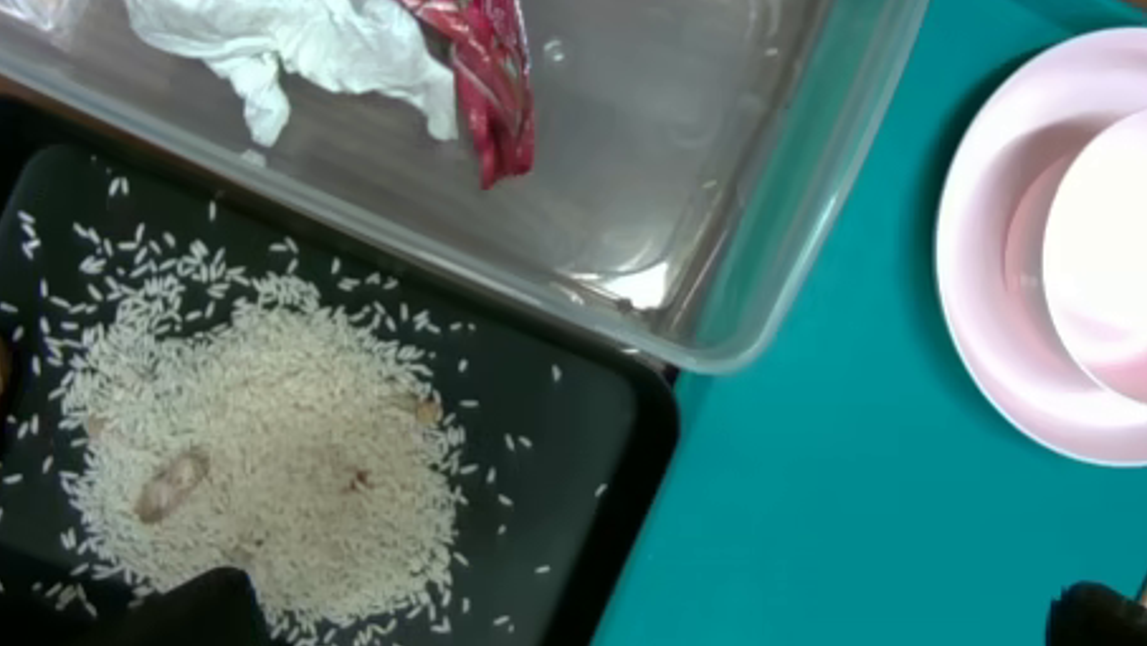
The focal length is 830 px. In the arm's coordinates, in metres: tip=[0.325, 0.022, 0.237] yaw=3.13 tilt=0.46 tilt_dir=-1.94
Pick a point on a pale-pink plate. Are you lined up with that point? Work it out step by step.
Pale-pink plate: pixel (1115, 72)
Where the gripper would land: (552, 388)
Gap right in the picture ≈ 0.236 m
Gap up in the picture ≈ 0.136 m
Picture right, in the arm's axes = (cos(yaw), sin(yaw)) = (cos(3.13), sin(3.13)) = (-1.000, 0.012)
Picture up, in the arm's axes = (-sin(yaw), cos(yaw)) = (-0.012, -1.000)
Move = gap right × picture right + gap up × picture up = 0.236 × (-1.000, 0.012) + 0.136 × (-0.012, -1.000) = (-0.238, -0.133) m
New position = tip + move = (0.325, 0.022) + (-0.238, -0.133) = (0.087, -0.111) m
Distance to move = √((-0.238)² + (-0.133)²) = 0.273 m
Lined up (within 0.02 m)? 0.273 ≥ 0.02, so no
